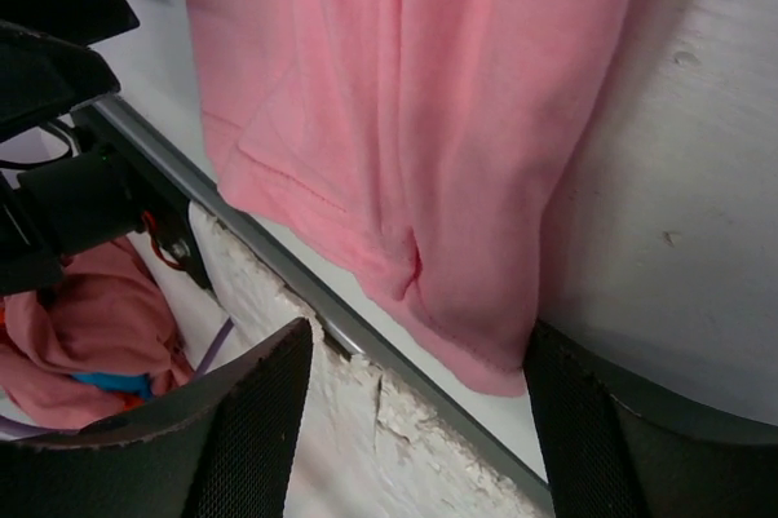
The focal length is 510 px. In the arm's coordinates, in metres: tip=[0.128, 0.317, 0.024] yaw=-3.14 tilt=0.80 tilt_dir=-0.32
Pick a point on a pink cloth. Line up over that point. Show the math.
Pink cloth: at (401, 84)
Spot straight below the gripper: (429, 307)
Gap right in the image ~ -0.009 m
Gap up in the image ~ 0.064 m
Image right, in the arm's axes = (cos(yaw), sin(yaw)) = (cos(-3.14), sin(-3.14)) = (-1.000, -0.002)
Image up, in the arm's axes = (-sin(yaw), cos(yaw)) = (0.002, -1.000)
Move = gap right * image right + gap up * image up = -0.009 * (-1.000, -0.002) + 0.064 * (0.002, -1.000) = (0.009, -0.064) m
Goal = tip + move = (0.128, 0.317) + (0.009, -0.064) = (0.137, 0.253) m
Distance to move = sqrt(0.009**2 + (-0.064)**2) = 0.065 m
Lined up before the move (within 0.02 m)? 0.065 >= 0.02, so no
